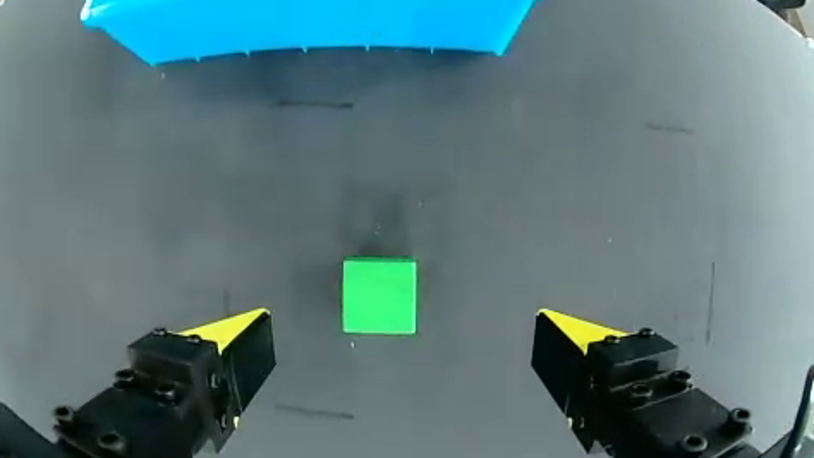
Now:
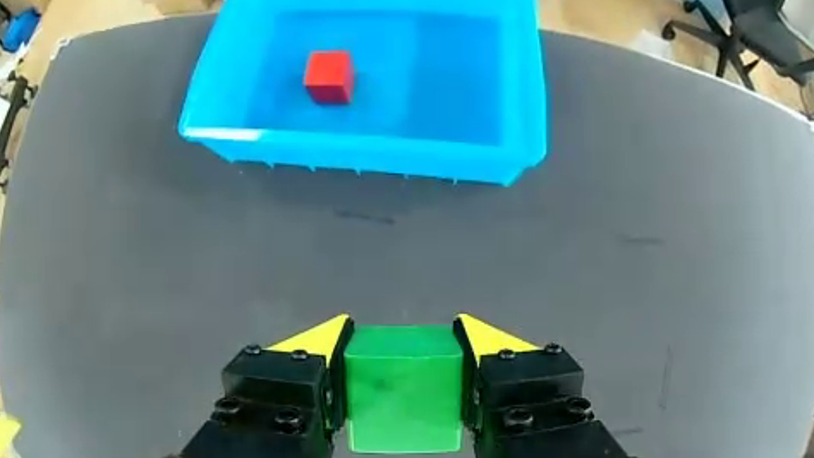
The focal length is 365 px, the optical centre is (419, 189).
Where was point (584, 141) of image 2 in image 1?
[585, 11]
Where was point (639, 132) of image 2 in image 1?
[644, 10]
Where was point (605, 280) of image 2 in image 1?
[632, 174]
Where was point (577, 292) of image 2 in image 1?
[601, 189]
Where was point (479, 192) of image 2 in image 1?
[463, 63]
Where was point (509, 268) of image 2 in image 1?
[511, 157]
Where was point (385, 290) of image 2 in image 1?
[345, 198]
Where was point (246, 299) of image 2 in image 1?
[168, 233]
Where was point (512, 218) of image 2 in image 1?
[509, 93]
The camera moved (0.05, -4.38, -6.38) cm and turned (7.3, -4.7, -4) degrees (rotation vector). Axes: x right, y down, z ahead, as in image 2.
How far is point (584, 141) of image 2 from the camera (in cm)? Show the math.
Same point in image 1: (585, 11)
Lens distortion: too large to triangulate
Depth by eye ≈ 26.4 cm
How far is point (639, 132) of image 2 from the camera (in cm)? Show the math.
Same point in image 1: (644, 10)
Lens distortion: too large to triangulate
Depth by eye ≈ 26.7 cm
